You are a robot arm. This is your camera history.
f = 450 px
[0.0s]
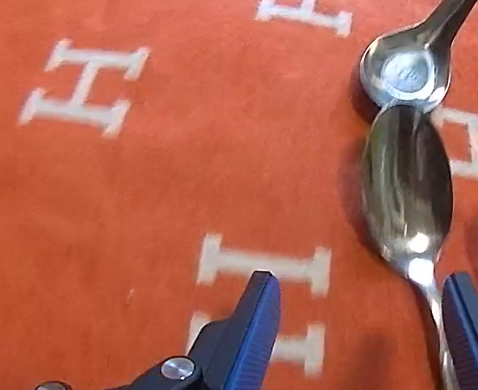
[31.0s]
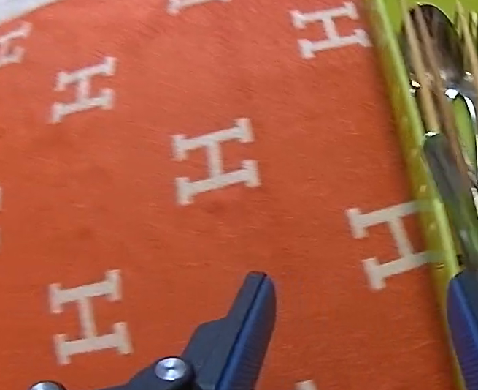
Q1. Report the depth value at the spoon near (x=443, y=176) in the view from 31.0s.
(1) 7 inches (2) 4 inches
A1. (1)

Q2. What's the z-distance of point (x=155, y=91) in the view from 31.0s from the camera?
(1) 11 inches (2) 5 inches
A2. (1)

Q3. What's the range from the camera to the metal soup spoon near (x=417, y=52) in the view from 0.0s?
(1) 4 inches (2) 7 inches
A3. (2)

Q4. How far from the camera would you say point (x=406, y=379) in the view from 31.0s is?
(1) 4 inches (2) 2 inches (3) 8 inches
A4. (3)

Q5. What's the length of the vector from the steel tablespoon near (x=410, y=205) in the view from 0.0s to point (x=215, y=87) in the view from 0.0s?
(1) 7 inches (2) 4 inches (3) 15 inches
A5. (2)

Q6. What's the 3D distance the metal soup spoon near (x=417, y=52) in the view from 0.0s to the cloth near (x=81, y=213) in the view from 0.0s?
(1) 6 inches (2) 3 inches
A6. (1)

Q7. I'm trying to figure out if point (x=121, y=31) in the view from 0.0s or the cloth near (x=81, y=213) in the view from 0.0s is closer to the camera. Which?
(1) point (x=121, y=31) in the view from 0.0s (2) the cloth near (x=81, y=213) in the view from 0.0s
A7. (2)

